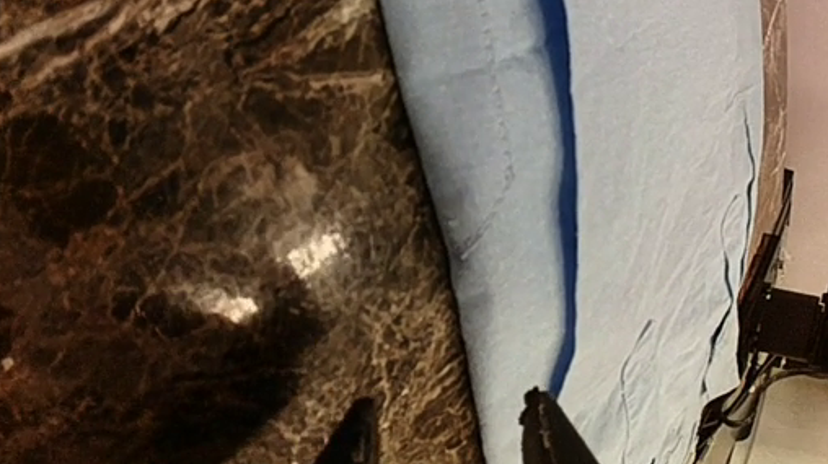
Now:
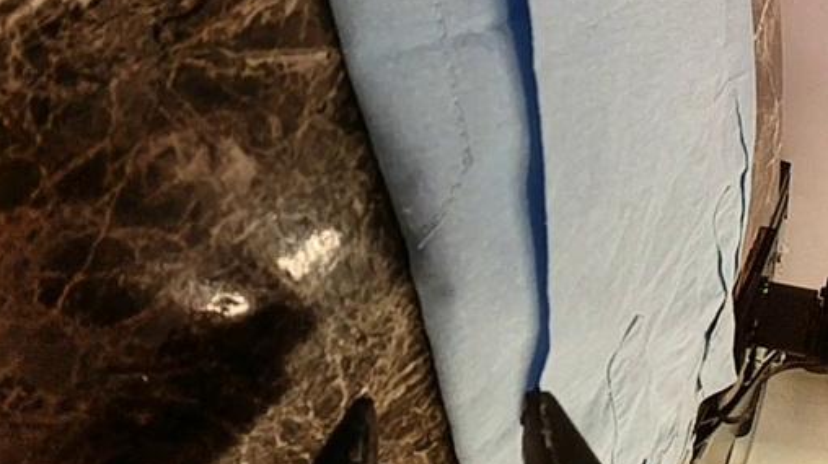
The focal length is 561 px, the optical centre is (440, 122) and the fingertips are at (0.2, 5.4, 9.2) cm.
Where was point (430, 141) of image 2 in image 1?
[477, 159]
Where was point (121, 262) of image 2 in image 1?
[191, 276]
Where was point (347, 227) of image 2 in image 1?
[396, 238]
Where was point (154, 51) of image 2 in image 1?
[226, 75]
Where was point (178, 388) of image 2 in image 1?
[238, 393]
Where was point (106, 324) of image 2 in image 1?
[175, 335]
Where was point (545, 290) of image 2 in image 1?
[572, 297]
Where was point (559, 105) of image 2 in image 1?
[591, 123]
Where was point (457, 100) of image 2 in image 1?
[501, 120]
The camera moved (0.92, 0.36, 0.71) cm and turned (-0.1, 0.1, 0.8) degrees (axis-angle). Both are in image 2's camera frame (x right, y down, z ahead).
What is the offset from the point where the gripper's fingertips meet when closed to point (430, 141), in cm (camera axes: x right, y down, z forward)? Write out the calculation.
Same point in image 1: (477, 159)
Lens distortion: small
With the camera's turn undone = (477, 159) rotated by (0.1, -0.1, -0.8) degrees = (477, 157)
Shift in x = 477 − 430 = 47 px
Pixels from centre = 477 − 440 = 37 px
Depth = (focal length × move right − pixels from centre × move ahead) / shift = (561 × 0.92 − 37 × 0.71) / 47 = (516.12 − 26.27) / 47 = 489.85 / 47 = 10.4 cm
Right of the camera = (x − centre x) × depth / focal length = (430 − 440) × 10.4 / 561 = -0.2 cm
Down from the camera = (y − centre y) × depth / focal length = (141 − 122) × 10.4 / 561 = 0.4 cm
Offset = (right, down, depth) − fingertips = (-0.2, 0.4, 10.4) − (0.2, 5.4, 9.2) = (-0.4, -5.0, 1.2) cm
If I closed now, would that point be between the fingertips? no
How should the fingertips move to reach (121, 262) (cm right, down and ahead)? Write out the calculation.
Same point in image 1: (191, 276)
Lens distortion: too large to triangulate
Depth ≈ 7.5 cm
Right of the camera ≈ -4.9 cm
Down from the camera ≈ 2.2 cm
Offset = (right, down, depth) − fingertips = (-4.9, 2.2, 7.5) − (0.2, 5.4, 9.2) = (-5.1, -3.2, -1.7) cm
If I closed now, would that point be between the fingertips? no
